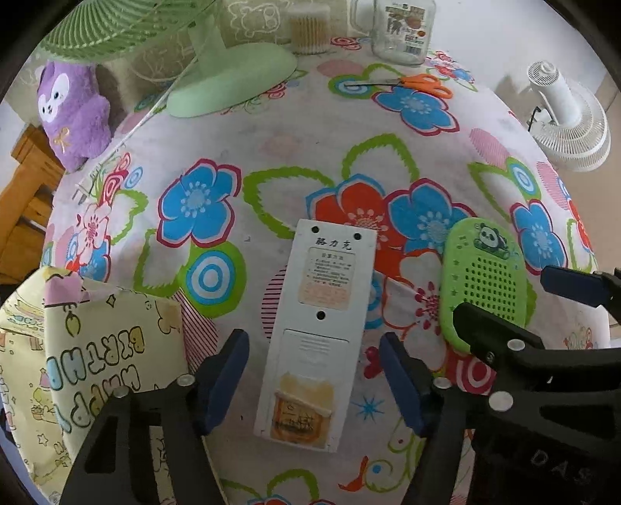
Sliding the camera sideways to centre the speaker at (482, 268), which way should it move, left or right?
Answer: right
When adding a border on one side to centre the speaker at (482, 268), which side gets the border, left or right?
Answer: right
